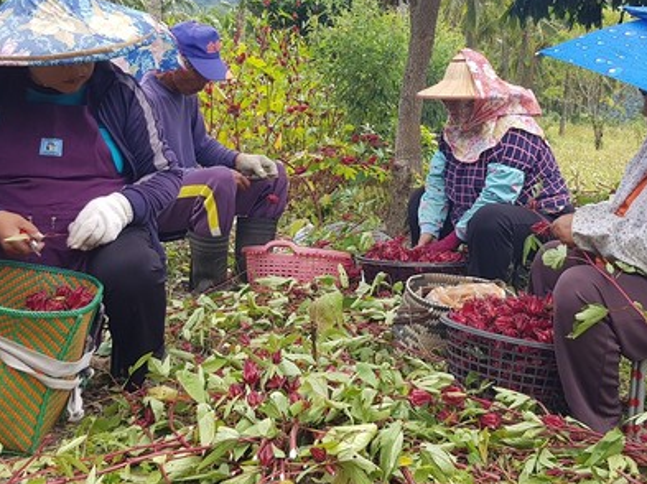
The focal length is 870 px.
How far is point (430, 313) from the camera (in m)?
2.744
